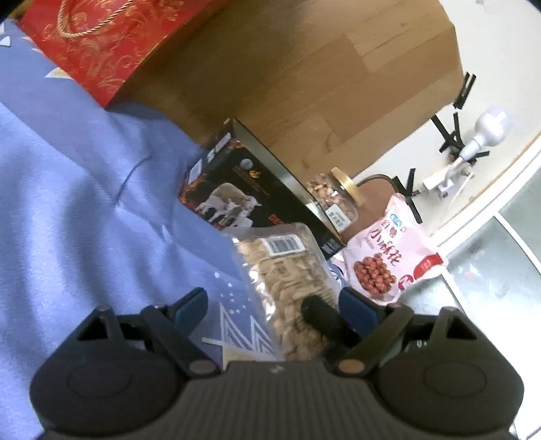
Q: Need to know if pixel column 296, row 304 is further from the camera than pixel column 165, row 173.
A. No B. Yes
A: A
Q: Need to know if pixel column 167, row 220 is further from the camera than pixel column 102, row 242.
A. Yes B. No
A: A
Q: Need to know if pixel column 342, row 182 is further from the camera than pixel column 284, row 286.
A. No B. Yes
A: B
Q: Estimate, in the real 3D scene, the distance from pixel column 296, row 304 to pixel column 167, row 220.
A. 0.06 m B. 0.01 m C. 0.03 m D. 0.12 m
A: D
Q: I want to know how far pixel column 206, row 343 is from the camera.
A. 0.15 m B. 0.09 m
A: A
